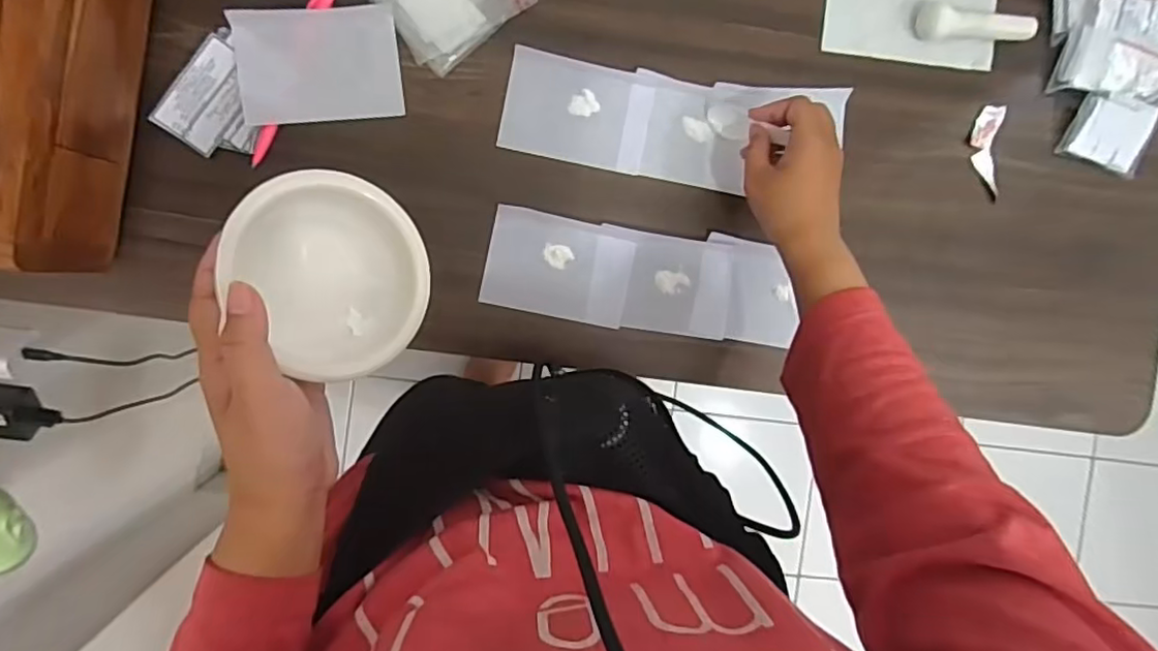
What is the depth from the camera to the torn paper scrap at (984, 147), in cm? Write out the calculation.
Edge pixels: (1000, 105), (992, 198)
True span parallel to the image plane ≈ 7.6 cm
Apparent span = √((1000 − 992)² + (198 − 105)²) = 93 px
Focal length ≈ 650 px
Distance = focal length × true span / apparent span = 650 × 7.6 / 93 = 53.1 cm
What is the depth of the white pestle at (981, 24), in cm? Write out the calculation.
Edge pixels: (912, 17), (1034, 36)
True span parallel to the image plane ≈ 9.6 cm
Apparent span = √((1034 − 912)² + (36 − 17)²) = 123 px
Distance = focal length × true span / apparent span = 650 × 9.6 / 123 = 50.7 cm
